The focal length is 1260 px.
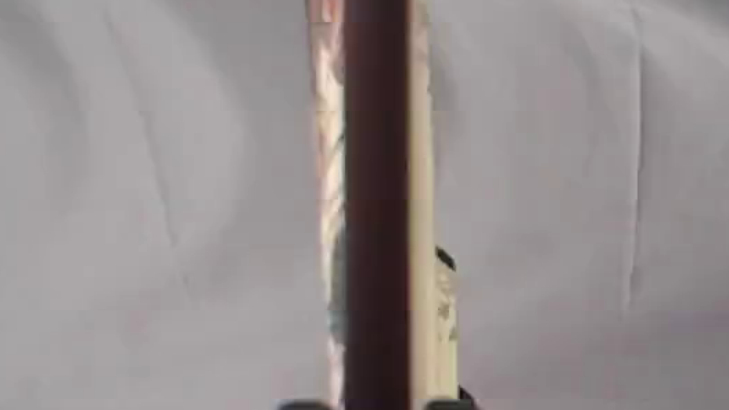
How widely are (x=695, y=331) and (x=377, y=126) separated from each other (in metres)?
1.509

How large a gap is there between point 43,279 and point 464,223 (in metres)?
0.533

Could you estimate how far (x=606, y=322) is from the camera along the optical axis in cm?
155.0

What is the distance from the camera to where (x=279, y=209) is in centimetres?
144.3

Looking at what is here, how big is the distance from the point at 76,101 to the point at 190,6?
0.190 meters

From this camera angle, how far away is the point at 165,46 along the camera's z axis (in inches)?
50.52

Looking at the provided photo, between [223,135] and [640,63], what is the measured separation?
0.450m

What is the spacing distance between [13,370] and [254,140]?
574 mm

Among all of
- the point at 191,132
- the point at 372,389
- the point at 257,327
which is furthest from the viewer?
the point at 257,327

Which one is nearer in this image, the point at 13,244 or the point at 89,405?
the point at 13,244

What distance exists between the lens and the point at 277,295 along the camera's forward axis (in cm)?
155.9

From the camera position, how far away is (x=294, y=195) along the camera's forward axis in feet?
4.683

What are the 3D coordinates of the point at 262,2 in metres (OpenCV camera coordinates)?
(-0.101, -0.201, 1.236)

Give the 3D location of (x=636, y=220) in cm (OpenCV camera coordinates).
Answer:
(30.9, 1.8, 141.7)

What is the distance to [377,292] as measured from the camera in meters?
0.102

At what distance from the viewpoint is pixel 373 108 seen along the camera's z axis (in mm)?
103

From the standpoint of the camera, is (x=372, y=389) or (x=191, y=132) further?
(x=191, y=132)

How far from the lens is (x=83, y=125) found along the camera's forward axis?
137.1 centimetres

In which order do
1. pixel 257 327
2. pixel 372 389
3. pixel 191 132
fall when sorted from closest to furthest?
pixel 372 389, pixel 191 132, pixel 257 327

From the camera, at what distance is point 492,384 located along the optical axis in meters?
1.656

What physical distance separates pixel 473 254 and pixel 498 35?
0.325 metres

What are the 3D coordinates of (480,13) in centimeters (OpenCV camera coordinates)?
(11.4, -18.9, 123.2)
